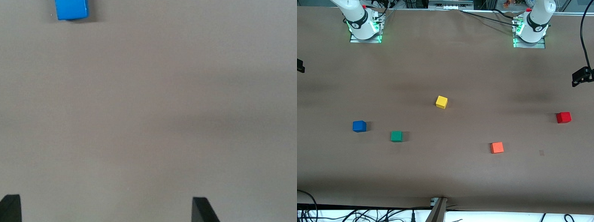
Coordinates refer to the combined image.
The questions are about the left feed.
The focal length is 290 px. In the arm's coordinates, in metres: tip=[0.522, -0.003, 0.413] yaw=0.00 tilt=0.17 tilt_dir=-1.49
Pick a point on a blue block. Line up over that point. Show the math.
Blue block: pixel (71, 4)
Where the gripper would land: (117, 68)
Error right in the picture: about -0.072 m
Error up in the picture: about 0.116 m
Picture right, in the arm's axes = (cos(yaw), sin(yaw)) = (cos(0.00), sin(0.00)) = (1.000, 0.000)
Picture up, in the arm's axes = (-sin(yaw), cos(yaw)) = (0.000, 1.000)
Move = error right * picture right + error up * picture up = -0.072 * (1.000, 0.000) + 0.116 * (0.000, 1.000) = (-0.072, 0.116) m
New position = tip + move = (0.522, -0.003) + (-0.072, 0.116) = (0.450, 0.113) m
Length of the move = sqrt((-0.072)^2 + 0.116^2) = 0.137 m
Lined up before the move (within 0.02 m)? 0.137 >= 0.02, so no
